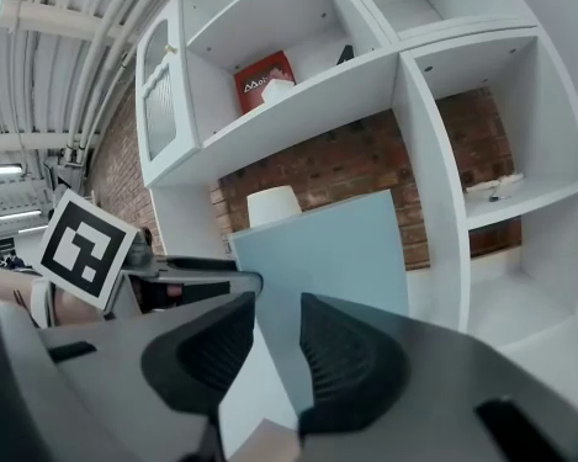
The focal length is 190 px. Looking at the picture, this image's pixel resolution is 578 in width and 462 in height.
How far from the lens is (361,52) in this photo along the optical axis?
0.951 feet

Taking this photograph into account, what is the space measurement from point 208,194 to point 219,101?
387 millimetres

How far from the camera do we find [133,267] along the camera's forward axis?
0.375 feet

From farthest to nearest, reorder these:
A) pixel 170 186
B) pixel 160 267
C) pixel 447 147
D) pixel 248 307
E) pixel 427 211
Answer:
1. pixel 170 186
2. pixel 427 211
3. pixel 447 147
4. pixel 160 267
5. pixel 248 307

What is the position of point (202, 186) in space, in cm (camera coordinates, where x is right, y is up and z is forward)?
(-34.8, 17.3, 68.8)

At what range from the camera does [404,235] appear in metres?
0.509

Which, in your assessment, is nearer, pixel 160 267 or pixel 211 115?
pixel 160 267

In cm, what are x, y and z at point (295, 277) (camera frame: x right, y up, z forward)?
(0.6, -4.7, 18.7)

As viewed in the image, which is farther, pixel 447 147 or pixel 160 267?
pixel 447 147

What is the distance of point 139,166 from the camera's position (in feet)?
3.649

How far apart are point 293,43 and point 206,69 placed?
0.288 m

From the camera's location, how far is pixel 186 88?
12.80 inches

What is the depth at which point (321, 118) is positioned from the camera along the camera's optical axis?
37.3 cm

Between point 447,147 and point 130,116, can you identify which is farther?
point 130,116

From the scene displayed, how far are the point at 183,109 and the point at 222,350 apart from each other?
1.551ft

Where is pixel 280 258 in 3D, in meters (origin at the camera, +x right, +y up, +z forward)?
(-0.008, -0.027, 0.184)

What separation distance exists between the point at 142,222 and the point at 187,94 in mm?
1342

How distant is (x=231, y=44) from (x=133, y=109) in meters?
1.408

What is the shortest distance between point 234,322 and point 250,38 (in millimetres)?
645

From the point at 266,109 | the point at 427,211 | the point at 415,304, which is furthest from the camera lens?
the point at 415,304

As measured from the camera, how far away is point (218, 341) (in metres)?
0.074

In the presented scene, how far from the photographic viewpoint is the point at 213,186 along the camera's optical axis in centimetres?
78.5

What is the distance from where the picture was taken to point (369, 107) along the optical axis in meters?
0.357
